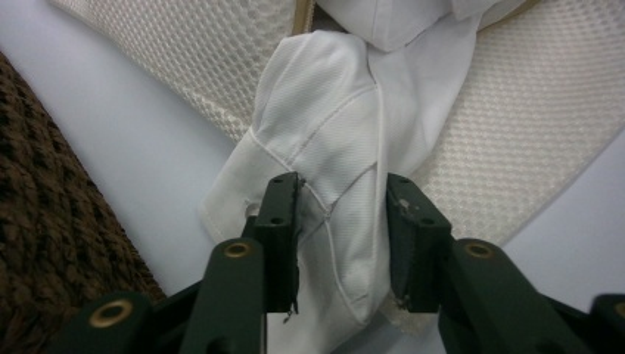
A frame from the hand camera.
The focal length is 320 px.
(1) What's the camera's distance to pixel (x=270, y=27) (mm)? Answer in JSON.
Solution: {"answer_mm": 93}
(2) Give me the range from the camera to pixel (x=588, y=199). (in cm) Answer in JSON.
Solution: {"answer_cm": 11.2}
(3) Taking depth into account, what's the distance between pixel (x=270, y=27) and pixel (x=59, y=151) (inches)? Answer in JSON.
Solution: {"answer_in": 5.0}
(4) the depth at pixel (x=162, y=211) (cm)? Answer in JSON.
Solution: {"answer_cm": 14.7}
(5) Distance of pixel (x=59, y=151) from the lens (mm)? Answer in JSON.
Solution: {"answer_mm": 152}
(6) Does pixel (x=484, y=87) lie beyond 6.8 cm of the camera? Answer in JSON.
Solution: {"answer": true}
